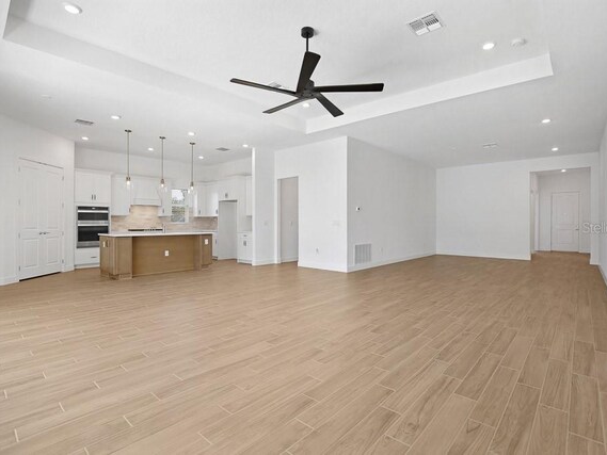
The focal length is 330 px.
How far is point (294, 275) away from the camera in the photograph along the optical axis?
22.4 ft

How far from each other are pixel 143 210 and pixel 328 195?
575cm

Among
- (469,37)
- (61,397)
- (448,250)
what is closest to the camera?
(61,397)

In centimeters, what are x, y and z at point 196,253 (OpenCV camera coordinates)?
(-253, 61, 774)

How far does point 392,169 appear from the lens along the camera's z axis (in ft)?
29.3

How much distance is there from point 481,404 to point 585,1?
3.33m

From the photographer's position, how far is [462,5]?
10.4ft

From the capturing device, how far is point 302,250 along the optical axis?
8195mm

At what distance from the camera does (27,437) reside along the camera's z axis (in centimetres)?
167

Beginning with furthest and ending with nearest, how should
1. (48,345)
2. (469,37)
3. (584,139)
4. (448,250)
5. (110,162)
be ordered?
(448,250) > (110,162) > (584,139) > (469,37) > (48,345)

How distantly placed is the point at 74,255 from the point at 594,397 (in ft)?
31.1

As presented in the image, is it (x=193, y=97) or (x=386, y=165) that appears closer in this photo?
(x=193, y=97)

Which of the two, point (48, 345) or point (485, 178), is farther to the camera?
point (485, 178)

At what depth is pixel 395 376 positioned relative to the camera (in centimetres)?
232

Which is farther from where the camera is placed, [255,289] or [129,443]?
[255,289]

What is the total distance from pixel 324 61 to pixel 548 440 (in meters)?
4.27

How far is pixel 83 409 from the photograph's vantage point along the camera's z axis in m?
1.92

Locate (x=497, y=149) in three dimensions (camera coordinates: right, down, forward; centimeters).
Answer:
(498, -200, 833)

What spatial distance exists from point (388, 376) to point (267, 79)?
4.27 meters

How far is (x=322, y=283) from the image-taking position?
5843 millimetres

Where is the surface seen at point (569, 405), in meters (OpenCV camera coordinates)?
(1.59, 1.06, 1.94)

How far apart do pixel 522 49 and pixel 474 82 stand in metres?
0.75

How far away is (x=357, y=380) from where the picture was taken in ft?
7.39
